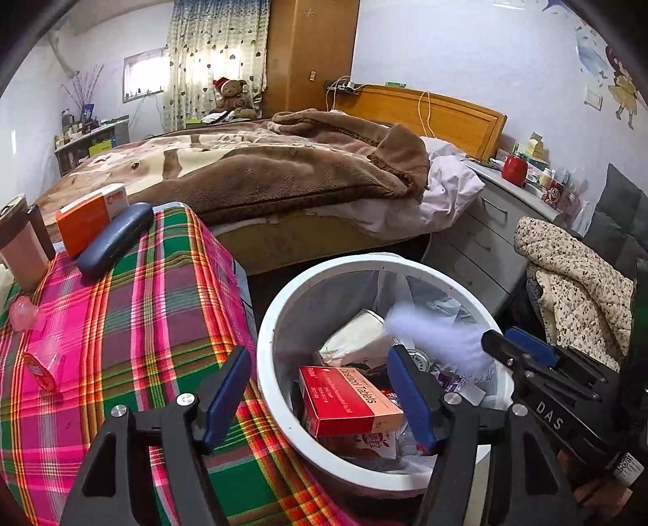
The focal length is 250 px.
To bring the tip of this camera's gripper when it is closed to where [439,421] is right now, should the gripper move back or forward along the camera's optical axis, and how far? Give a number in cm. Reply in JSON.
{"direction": "back", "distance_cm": 6.6}

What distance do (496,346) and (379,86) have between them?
177.7cm

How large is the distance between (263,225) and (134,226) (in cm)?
34.4

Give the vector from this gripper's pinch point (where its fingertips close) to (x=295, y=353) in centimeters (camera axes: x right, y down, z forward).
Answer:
(-2.6, 3.3, 10.8)

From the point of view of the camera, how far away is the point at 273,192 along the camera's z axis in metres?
0.56

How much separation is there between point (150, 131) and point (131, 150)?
117.2 centimetres

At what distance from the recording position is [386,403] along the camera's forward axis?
0.16 metres

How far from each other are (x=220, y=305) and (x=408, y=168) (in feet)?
2.39

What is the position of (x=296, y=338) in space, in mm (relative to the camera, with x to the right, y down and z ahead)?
(-25, 53, 241)

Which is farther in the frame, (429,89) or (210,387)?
(429,89)

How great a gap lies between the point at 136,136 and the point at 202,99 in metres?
0.76

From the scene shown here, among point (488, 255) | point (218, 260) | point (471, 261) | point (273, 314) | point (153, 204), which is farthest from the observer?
point (471, 261)

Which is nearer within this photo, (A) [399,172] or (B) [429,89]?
(A) [399,172]

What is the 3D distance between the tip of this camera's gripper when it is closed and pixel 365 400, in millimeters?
69

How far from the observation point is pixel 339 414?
0.472ft

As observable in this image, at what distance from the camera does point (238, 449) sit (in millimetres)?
126

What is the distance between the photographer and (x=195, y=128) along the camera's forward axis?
1.33 metres

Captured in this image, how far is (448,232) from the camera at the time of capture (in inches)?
30.94

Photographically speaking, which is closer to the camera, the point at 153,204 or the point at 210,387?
the point at 210,387

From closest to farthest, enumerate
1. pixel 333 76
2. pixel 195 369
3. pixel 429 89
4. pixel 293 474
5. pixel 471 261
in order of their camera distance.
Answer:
pixel 293 474 → pixel 195 369 → pixel 471 261 → pixel 429 89 → pixel 333 76

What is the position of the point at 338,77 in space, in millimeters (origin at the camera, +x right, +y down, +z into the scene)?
(140, -1697, 1517)

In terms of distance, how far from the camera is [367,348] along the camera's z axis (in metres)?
0.26

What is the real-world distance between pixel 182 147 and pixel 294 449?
1300 mm

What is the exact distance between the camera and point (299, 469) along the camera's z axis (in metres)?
0.12

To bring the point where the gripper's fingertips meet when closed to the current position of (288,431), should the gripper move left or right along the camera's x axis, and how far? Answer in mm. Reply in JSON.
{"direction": "left", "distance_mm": 20}

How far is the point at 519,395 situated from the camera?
9.0cm

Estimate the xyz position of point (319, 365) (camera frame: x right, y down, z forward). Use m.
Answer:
(-0.002, 0.085, 0.254)
